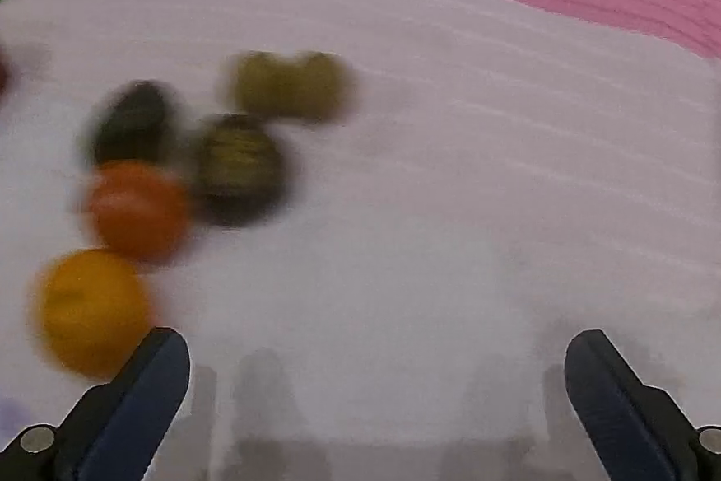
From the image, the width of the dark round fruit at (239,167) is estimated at 30 millimeters.
